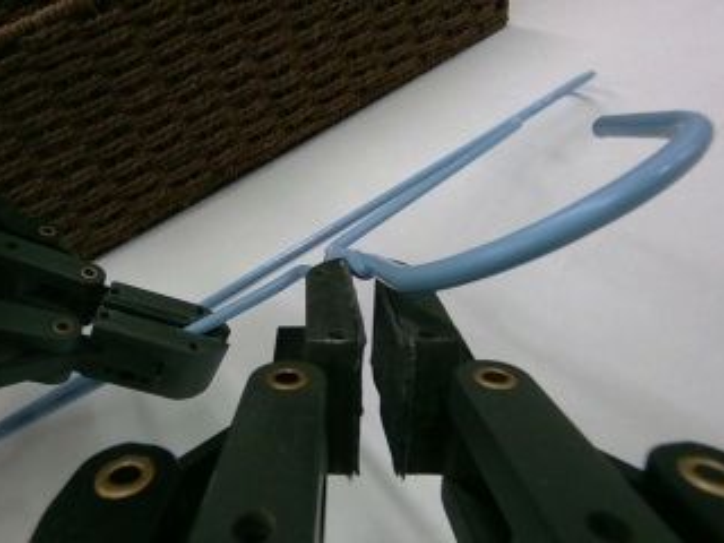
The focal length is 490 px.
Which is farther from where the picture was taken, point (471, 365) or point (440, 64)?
point (440, 64)

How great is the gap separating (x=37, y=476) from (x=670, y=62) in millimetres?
369

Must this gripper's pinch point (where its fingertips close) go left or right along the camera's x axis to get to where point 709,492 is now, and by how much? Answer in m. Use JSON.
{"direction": "right", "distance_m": 0.038}

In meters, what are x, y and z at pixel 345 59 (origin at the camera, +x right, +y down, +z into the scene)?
(-0.011, -0.131, 0.304)

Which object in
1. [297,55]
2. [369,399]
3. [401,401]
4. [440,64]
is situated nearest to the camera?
[401,401]

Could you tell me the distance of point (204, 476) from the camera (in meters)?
0.061

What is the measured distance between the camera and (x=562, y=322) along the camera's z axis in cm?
18.1

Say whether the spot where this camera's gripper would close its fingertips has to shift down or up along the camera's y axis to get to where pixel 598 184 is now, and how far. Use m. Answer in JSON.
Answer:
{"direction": "up", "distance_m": 0.045}

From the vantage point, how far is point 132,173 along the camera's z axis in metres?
0.265

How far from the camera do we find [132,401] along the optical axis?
200mm

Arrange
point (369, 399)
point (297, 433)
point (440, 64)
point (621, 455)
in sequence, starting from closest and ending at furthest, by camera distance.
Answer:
point (297, 433) → point (621, 455) → point (369, 399) → point (440, 64)

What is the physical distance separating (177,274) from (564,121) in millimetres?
219

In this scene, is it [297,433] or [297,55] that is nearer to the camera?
[297,433]

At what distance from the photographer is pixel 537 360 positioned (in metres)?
0.173

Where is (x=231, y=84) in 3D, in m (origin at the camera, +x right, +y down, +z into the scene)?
(-0.075, -0.106, 0.274)

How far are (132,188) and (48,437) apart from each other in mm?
139

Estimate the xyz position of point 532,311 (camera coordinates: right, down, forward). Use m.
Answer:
(0.062, 0.015, 0.188)

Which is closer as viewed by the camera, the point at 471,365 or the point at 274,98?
the point at 471,365

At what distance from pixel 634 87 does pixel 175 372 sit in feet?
0.891

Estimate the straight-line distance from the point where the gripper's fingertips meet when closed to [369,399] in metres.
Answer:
0.076

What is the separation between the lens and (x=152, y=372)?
0.140 metres

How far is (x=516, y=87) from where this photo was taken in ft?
0.998

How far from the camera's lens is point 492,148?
266mm

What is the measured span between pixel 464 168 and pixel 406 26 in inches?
4.79

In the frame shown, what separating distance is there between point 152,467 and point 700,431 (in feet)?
0.498

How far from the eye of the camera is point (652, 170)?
3.05 inches

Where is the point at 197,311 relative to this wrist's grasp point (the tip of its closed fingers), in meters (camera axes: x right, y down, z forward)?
(-0.053, 0.006, 0.043)
